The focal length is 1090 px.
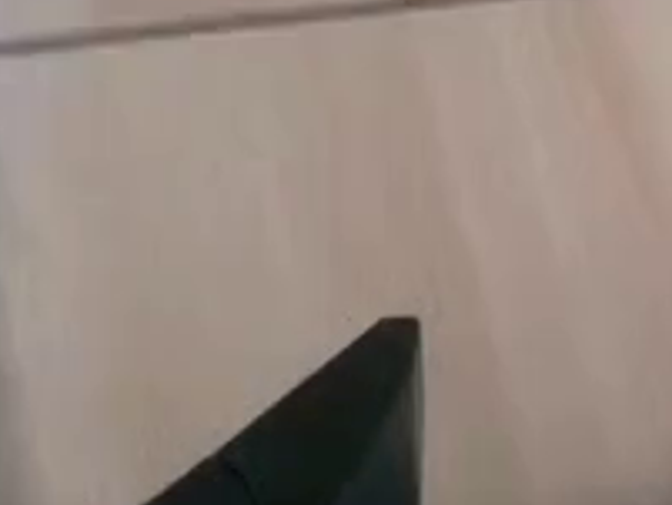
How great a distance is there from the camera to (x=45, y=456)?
0.197 m

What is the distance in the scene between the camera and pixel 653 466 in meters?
0.214

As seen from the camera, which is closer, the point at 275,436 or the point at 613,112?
the point at 275,436

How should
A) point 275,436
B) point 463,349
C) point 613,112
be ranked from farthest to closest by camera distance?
point 613,112 → point 463,349 → point 275,436

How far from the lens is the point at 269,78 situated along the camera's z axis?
0.223 meters

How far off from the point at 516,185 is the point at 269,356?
0.063 metres

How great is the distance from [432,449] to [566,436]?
0.090 feet

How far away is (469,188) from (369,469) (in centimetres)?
15.3

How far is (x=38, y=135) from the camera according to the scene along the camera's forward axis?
212 millimetres

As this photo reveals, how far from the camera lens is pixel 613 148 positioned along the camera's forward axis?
23.3cm

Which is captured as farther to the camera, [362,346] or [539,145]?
[539,145]

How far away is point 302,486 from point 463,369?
0.474ft

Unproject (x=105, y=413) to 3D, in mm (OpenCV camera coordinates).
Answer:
(-40, 28, 200)

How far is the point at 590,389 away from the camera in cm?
21.6

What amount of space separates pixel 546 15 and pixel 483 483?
10.4 centimetres

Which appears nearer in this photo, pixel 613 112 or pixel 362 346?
pixel 362 346

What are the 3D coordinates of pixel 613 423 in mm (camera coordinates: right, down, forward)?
(56, 34, 215)

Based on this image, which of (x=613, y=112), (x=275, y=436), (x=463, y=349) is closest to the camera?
(x=275, y=436)

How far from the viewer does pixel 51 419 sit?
0.199 metres

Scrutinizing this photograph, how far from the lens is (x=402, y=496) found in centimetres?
9.0

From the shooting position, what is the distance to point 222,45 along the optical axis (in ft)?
0.731

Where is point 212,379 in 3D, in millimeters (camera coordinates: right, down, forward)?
(-22, 23, 205)
